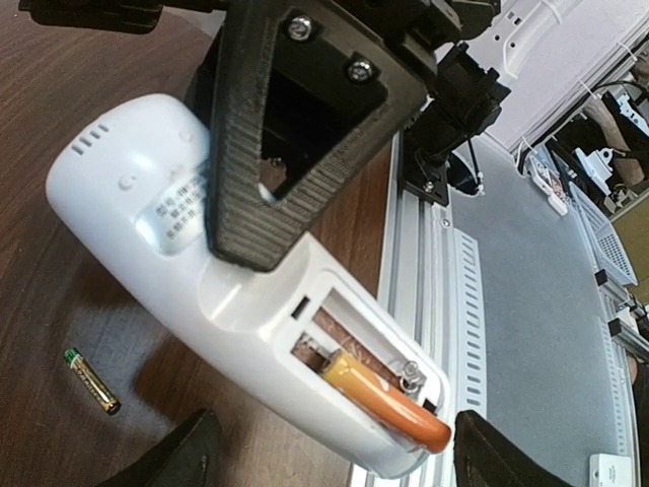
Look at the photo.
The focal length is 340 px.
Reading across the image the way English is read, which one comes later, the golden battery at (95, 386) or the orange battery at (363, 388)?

The orange battery

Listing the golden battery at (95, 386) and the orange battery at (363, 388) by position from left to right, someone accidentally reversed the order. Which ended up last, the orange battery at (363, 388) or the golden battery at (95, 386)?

The golden battery

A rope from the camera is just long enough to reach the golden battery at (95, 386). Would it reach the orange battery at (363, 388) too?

Yes

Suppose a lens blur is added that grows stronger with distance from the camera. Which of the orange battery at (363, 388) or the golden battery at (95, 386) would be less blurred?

The orange battery

